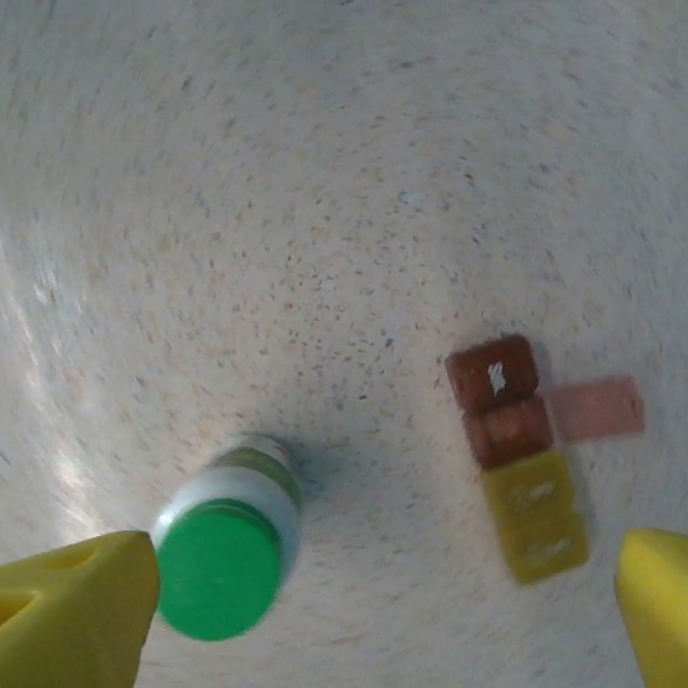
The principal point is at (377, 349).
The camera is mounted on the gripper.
How far and in which direction is the bottle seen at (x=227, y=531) from the gripper's fingertips? Give it as x, y, z in centimetres using camera axes x right, y down, z forward.
Answer: -4.7, 2.0, 7.5
